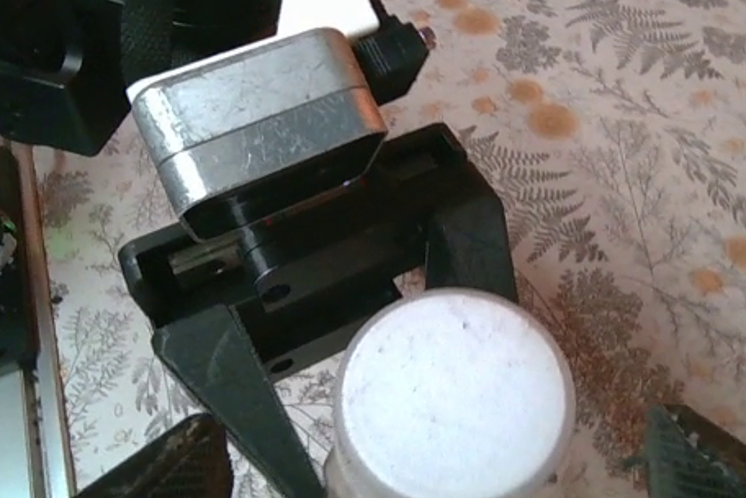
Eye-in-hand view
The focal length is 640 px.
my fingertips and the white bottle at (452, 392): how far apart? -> Something like 0.008 m.
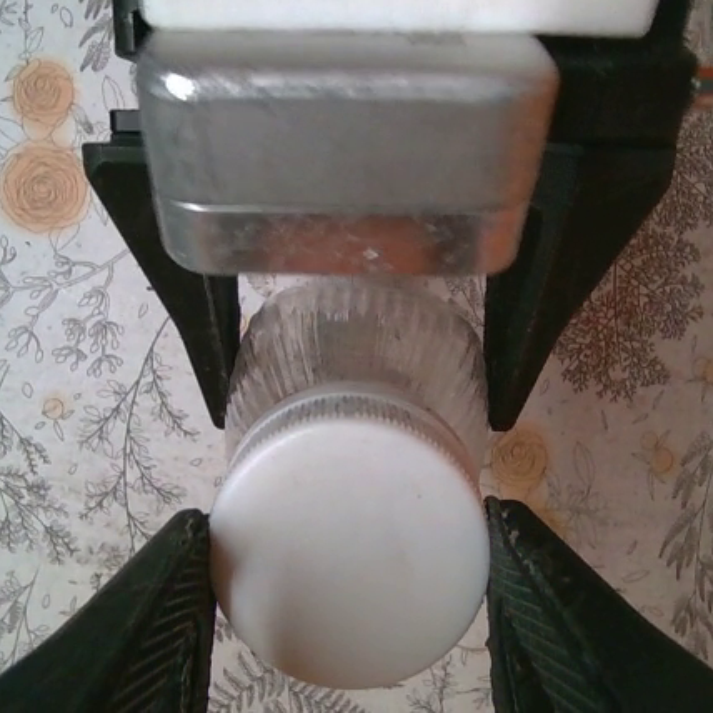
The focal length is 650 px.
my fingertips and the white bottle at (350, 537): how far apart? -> Something like 0.008 m.
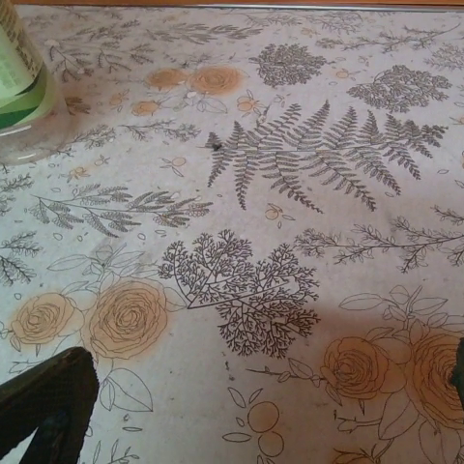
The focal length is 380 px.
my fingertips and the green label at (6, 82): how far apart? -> Something like 0.210 m.
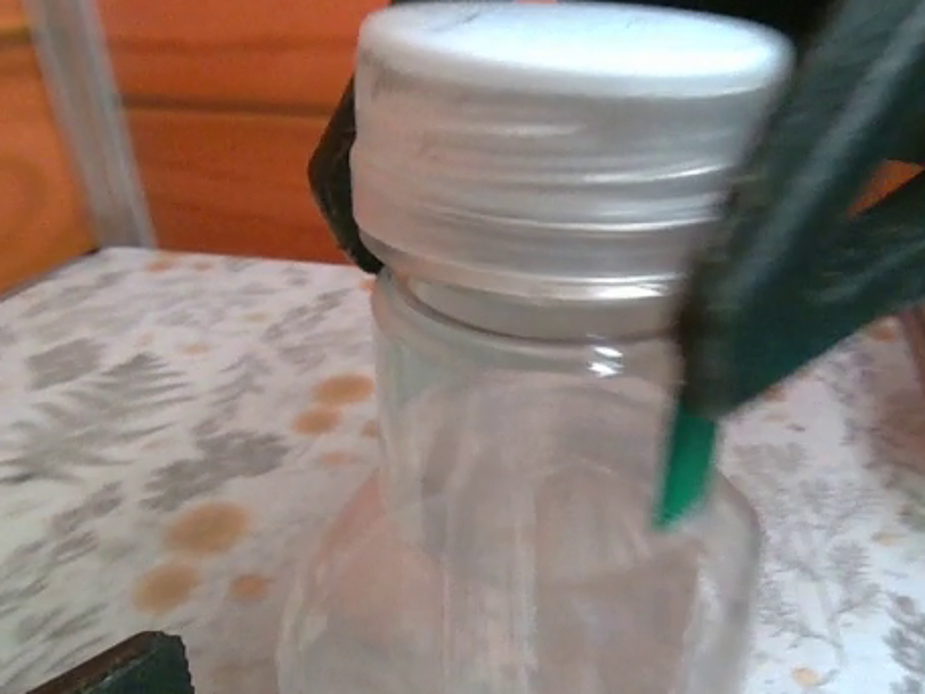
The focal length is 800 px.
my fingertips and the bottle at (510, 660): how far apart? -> Something like 0.018 m.
